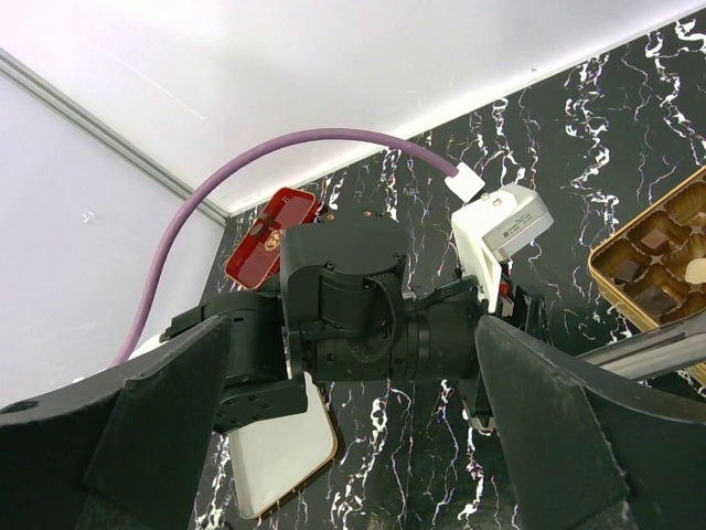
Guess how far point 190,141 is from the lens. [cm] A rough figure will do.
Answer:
Depth: 96 centimeters.
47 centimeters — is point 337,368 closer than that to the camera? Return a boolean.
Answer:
True
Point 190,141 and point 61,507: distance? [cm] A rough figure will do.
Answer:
About 100 centimeters.
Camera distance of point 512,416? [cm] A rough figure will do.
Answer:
12 centimeters from the camera.
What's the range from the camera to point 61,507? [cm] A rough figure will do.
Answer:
I'd estimate 7 centimeters.
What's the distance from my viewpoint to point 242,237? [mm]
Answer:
The depth is 1038 millimeters.
